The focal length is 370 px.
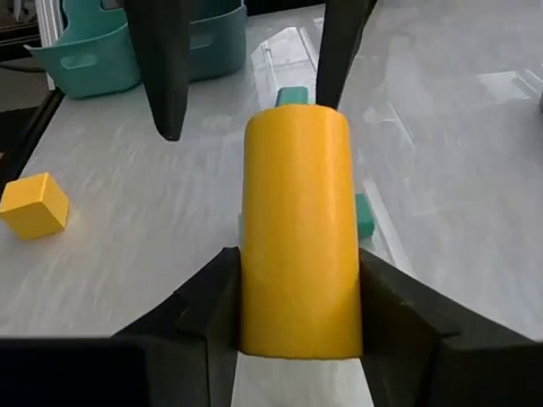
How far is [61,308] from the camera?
0.208 meters

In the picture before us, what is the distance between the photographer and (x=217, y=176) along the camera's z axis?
0.888ft

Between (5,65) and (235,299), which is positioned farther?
(5,65)

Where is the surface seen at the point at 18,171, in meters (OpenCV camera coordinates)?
(-0.216, -0.028, 0.301)

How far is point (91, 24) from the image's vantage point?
17.06 inches

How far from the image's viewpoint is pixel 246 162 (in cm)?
10.4

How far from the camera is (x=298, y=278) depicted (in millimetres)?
82

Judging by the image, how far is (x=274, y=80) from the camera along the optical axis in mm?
354

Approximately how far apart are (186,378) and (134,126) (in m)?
0.313

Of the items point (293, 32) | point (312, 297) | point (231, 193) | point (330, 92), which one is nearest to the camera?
point (312, 297)

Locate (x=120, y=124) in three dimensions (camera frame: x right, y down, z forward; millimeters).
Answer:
(-140, -73, 333)

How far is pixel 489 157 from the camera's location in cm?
25.5

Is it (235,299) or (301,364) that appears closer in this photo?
(235,299)

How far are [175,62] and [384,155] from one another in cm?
19.0

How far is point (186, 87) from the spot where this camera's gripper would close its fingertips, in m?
0.064

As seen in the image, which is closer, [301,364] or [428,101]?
[301,364]

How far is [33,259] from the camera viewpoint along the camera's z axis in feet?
0.771

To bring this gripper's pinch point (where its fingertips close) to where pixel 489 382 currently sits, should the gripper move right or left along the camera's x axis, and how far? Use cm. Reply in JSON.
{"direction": "right", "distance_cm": 2.3}

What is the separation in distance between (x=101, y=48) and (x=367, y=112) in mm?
246

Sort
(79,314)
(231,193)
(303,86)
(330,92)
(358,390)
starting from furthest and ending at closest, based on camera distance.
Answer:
1. (303,86)
2. (231,193)
3. (79,314)
4. (358,390)
5. (330,92)

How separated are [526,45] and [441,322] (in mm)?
385

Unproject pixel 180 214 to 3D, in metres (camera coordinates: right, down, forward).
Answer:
(-0.062, 0.007, 0.249)

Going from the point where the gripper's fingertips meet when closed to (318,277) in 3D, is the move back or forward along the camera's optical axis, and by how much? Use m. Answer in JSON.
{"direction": "back", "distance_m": 0.028}

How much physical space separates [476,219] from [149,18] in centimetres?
20.4

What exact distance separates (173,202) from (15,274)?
11.1 centimetres

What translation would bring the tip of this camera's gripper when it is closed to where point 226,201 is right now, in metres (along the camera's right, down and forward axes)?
(-0.036, -0.020, 0.143)

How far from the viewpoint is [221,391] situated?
7.8 centimetres
